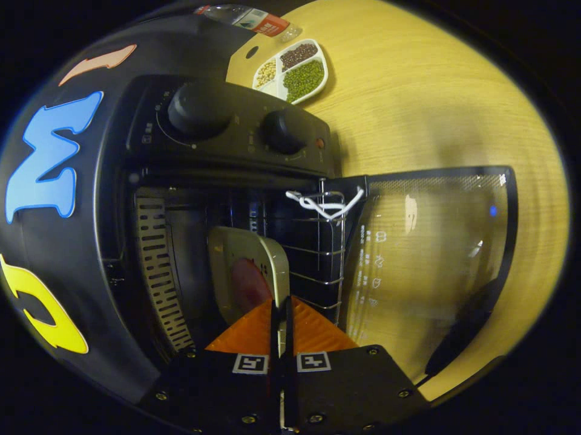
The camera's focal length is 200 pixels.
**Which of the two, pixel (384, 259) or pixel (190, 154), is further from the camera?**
Pixel (384, 259)

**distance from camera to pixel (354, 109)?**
167 millimetres

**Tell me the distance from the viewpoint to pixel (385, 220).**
160 millimetres

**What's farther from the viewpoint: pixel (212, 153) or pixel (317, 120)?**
Pixel (317, 120)

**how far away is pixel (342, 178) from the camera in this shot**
142 millimetres

